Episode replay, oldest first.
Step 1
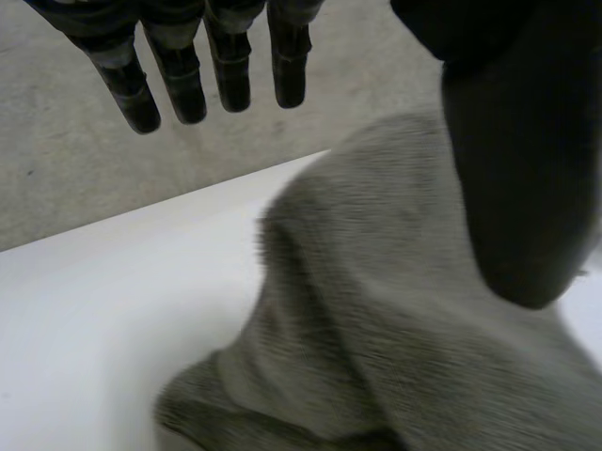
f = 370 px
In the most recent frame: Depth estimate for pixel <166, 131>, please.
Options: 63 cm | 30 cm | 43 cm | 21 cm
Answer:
63 cm
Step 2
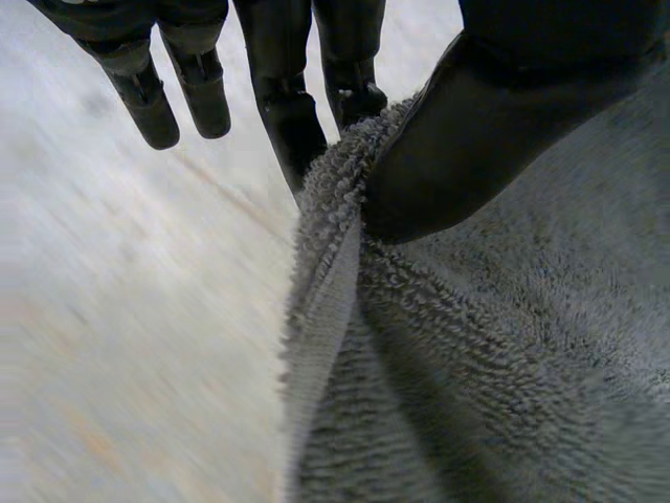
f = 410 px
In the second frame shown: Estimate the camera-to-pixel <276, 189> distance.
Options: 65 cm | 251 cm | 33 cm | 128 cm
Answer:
65 cm
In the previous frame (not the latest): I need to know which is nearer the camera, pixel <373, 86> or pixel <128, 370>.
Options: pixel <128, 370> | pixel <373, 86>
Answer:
pixel <128, 370>
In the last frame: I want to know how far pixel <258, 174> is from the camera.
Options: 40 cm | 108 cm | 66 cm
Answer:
66 cm
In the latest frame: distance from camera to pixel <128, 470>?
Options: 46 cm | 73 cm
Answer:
46 cm
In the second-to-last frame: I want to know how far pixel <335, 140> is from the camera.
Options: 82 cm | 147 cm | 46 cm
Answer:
82 cm
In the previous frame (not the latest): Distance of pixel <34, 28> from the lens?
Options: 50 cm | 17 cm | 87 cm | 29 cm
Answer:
50 cm
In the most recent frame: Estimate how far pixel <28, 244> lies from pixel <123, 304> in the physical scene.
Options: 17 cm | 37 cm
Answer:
17 cm
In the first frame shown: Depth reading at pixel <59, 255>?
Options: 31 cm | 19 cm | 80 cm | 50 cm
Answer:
50 cm
